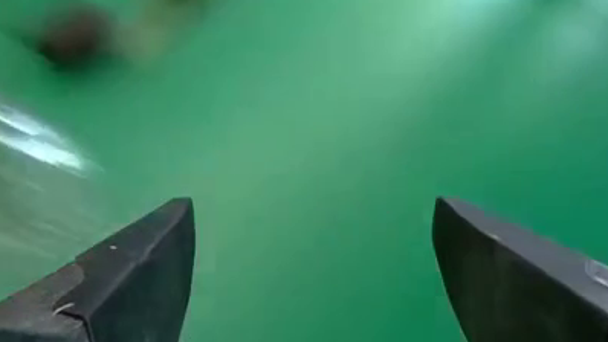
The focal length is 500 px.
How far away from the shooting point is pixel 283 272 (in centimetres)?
26.5

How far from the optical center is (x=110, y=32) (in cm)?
28.9

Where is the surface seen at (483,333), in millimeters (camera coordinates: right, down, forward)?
(31, 28, 91)

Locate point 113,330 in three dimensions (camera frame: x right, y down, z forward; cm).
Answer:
(-2.5, 2.1, 6.6)

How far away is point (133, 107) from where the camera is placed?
277mm

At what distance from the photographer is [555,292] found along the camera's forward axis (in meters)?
0.07

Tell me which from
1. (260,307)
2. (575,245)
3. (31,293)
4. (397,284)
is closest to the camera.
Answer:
(31,293)

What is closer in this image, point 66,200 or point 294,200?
point 66,200

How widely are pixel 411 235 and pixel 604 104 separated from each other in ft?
0.75

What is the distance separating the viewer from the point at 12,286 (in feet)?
0.72

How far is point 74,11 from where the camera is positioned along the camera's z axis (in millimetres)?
257

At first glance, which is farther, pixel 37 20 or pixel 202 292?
pixel 37 20

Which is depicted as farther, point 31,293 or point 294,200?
point 294,200

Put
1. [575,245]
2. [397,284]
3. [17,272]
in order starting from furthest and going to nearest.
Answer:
[575,245], [397,284], [17,272]

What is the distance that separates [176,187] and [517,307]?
0.21 m

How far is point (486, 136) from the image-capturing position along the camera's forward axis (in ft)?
1.16

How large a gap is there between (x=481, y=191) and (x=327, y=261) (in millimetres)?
122

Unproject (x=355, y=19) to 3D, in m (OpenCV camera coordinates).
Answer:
(0.037, -0.113, 0.363)

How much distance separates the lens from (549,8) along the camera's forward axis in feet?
1.46

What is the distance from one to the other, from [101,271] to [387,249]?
0.773 feet

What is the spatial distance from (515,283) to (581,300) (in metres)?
0.01

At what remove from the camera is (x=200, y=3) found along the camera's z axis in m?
0.32

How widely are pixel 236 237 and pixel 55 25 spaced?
0.15m
